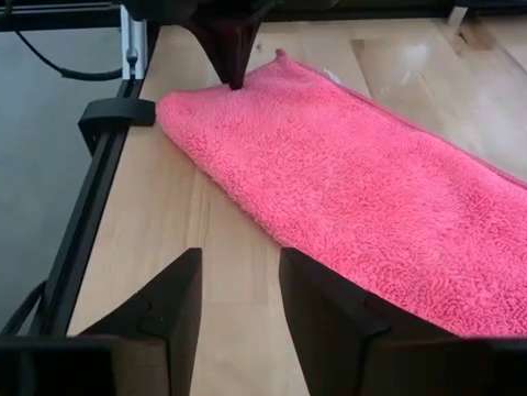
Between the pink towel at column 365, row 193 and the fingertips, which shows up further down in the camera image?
The fingertips.
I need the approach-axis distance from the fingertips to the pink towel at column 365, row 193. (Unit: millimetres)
123 millimetres.
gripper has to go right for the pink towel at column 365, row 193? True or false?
True.
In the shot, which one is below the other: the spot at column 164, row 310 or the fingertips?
The spot at column 164, row 310.
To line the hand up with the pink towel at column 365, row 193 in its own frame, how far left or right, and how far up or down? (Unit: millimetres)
89 millimetres to the right and 22 millimetres down.
